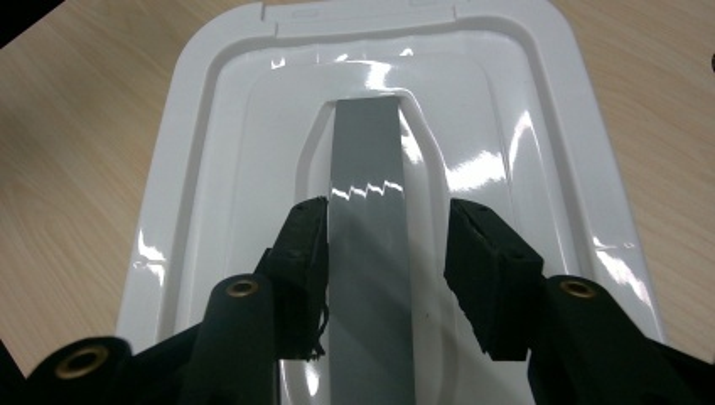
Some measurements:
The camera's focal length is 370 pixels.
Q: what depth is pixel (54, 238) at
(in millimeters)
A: I'd estimate 289 millimeters.
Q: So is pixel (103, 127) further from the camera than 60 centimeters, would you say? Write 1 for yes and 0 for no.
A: 0
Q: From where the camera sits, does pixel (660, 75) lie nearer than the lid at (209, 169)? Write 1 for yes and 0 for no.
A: 0
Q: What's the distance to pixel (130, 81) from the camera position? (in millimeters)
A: 336 millimeters, roughly.
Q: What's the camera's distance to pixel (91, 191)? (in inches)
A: I'd estimate 11.8 inches.
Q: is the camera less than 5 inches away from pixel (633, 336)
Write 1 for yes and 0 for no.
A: 1
